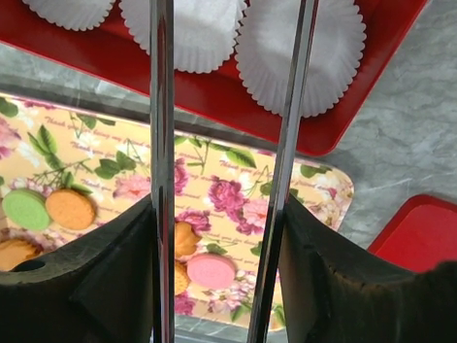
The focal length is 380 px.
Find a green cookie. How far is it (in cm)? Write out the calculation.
Position in the image: (23, 204)
Endpoints: (4, 197), (49, 219)
Span in pixels = sqrt((49 - 4)^2 + (219 - 197)^2) = 50 px
Actual span ≈ 4.2 cm
Depth = focal length * actual span / span in pixels = 380 * 4.2 / 50 = 31.9 cm
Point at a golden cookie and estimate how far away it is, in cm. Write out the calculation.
Position in the image: (70, 209)
Endpoints: (48, 198), (93, 221)
Span in pixels = sqrt((93 - 48)^2 + (221 - 198)^2) = 51 px
Actual span ≈ 4.2 cm
Depth = focal length * actual span / span in pixels = 380 * 4.2 / 51 = 31.3 cm
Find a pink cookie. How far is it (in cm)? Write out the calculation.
Position in the image: (211, 270)
Endpoints: (187, 271), (235, 271)
Span in pixels = 235 - 187 = 48 px
Actual span ≈ 4.4 cm
Depth = focal length * actual span / span in pixels = 380 * 4.4 / 48 = 34.8 cm
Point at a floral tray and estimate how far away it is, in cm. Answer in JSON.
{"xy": [43, 147], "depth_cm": 30.1}
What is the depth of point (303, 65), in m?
0.130
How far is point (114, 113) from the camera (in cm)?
28.1
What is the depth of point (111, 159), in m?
0.300
